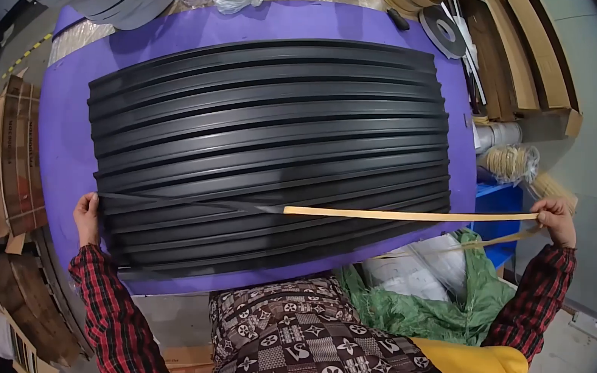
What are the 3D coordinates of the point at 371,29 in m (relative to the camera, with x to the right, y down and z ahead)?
(0.171, -0.364, 0.431)

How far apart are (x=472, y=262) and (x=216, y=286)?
103.8 cm

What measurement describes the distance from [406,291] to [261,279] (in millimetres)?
866

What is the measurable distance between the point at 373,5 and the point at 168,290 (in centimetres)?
83.3

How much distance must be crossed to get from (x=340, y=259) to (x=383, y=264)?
0.704m

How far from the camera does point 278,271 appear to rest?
0.461 meters

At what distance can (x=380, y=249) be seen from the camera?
0.510 meters

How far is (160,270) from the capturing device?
38.9 cm

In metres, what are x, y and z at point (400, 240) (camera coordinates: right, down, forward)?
(0.247, 0.128, 0.511)

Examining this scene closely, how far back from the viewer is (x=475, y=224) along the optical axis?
995 mm

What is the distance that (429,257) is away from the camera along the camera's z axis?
3.384 ft

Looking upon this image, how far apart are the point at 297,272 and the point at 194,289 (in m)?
0.226

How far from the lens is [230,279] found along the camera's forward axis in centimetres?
43.8

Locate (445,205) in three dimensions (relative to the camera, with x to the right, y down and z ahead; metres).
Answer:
(0.386, 0.047, 0.522)

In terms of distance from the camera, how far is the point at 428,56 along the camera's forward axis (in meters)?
0.458

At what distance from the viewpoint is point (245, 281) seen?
1.479ft

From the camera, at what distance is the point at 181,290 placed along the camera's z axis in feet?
1.376

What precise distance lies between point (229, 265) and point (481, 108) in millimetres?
1669
